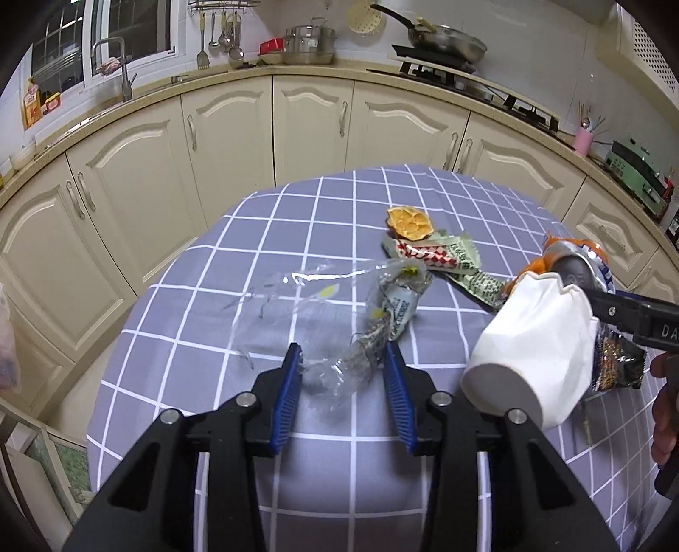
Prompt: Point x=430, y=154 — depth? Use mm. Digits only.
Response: 743

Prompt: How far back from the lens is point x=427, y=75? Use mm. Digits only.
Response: 691

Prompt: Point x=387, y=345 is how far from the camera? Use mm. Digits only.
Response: 116

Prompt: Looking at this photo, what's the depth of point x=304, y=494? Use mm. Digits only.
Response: 86

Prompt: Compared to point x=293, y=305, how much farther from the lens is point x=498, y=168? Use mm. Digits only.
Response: 489

